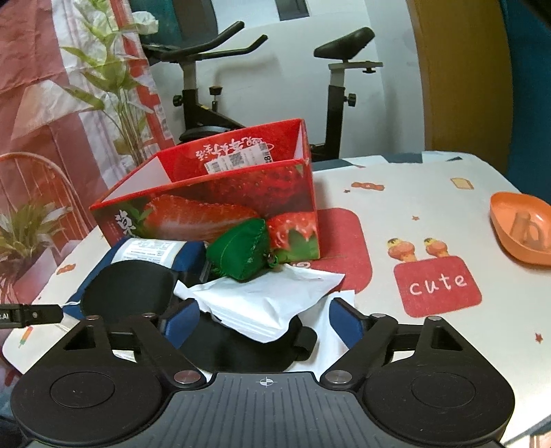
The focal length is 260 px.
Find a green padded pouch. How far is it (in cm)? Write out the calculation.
Pixel: (241, 252)
Edges: (217, 270), (268, 233)
Size in pixels = sqrt((268 - 217)**2 + (270 - 233)**2) = 63 px
Physical size ~ 6.5 cm
Distance = focal length * physical size / size in pixels = 260 * 6.5 / 63 = 26.8 cm
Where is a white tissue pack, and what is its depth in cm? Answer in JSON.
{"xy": [265, 303], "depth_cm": 20.1}
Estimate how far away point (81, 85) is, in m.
0.487
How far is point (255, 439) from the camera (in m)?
0.038
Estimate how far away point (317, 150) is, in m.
0.968
